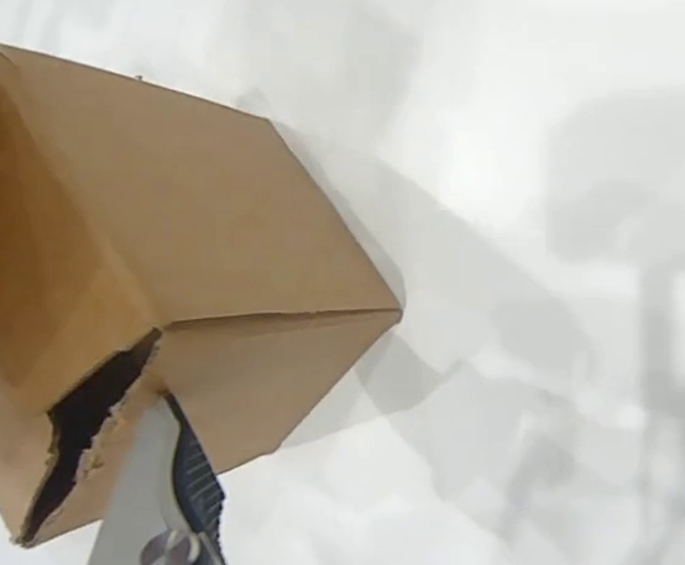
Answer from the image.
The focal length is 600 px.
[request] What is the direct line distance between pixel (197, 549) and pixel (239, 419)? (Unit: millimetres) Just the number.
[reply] 69
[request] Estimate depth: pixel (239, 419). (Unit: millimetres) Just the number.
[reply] 156
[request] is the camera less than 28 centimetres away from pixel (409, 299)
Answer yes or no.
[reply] yes
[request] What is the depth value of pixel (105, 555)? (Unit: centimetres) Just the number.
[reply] 9.2
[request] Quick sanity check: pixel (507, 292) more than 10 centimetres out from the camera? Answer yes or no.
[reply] yes
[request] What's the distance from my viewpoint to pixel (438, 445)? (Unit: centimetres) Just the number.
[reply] 16.5
